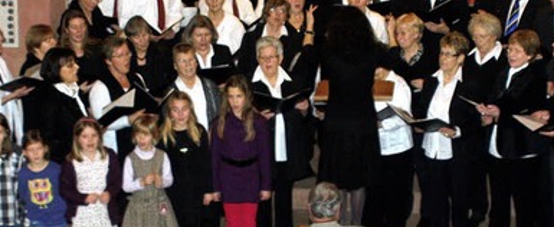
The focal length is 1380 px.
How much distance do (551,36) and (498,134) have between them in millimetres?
1508

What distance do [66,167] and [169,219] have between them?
701 mm

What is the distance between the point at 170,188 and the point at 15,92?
43.5 inches

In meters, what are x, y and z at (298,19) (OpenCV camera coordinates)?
(0.15, -0.64, 9.42)

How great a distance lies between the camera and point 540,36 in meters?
9.55

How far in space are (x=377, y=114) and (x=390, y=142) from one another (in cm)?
24

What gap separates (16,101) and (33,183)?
1022 millimetres

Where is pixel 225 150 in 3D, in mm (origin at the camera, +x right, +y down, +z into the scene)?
(-307, 217, 8190)

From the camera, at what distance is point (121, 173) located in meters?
7.91

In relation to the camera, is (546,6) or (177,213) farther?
(546,6)

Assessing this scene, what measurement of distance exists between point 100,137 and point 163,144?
43cm

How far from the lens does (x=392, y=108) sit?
27.8 ft

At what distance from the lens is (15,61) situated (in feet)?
33.3

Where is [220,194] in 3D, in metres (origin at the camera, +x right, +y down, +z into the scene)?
(-0.34, 0.49, 8.28)

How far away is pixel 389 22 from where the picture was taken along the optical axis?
32.2 feet

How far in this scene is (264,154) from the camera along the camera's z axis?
27.0ft

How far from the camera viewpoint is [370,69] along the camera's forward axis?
830 cm

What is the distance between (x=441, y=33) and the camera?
9844mm

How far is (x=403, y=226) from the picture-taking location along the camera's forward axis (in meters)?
9.04
